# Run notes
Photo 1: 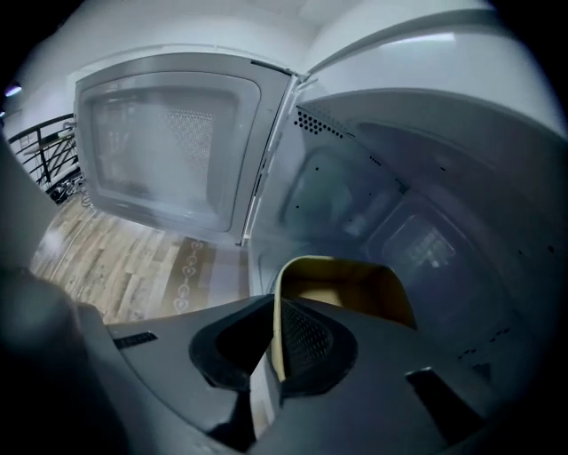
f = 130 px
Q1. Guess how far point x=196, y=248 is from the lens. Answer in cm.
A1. 20.0 cm

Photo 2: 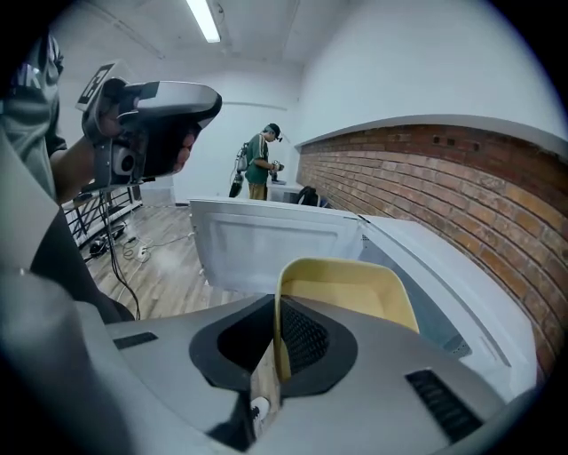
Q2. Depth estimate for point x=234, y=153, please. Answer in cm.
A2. 224.4 cm

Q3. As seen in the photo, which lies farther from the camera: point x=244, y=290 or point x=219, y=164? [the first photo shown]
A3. point x=244, y=290

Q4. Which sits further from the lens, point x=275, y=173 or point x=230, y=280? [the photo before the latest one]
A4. point x=230, y=280

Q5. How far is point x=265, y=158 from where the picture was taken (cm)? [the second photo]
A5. 165.0 cm

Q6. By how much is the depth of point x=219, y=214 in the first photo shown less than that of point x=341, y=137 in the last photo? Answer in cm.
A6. 90.4 cm

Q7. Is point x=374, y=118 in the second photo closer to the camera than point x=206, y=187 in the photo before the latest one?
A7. no

